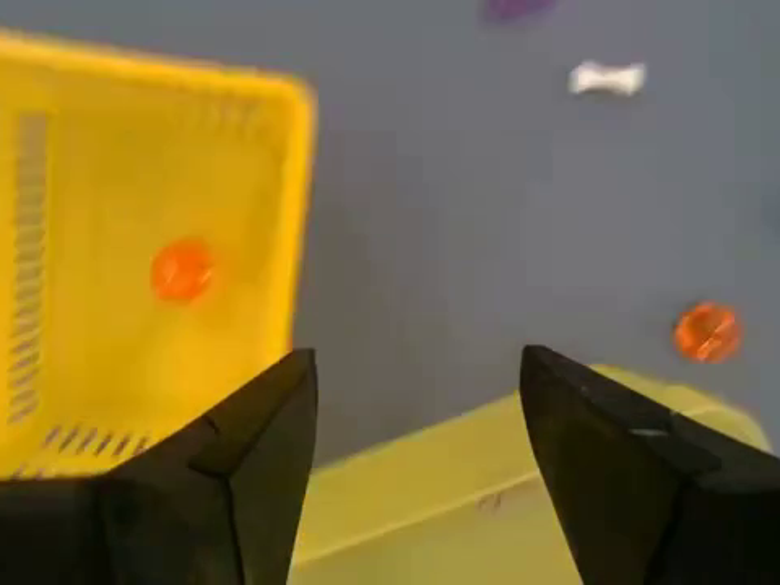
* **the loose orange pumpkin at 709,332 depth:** 212 mm.
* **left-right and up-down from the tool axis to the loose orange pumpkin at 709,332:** Right: 128 mm; down: 34 mm.
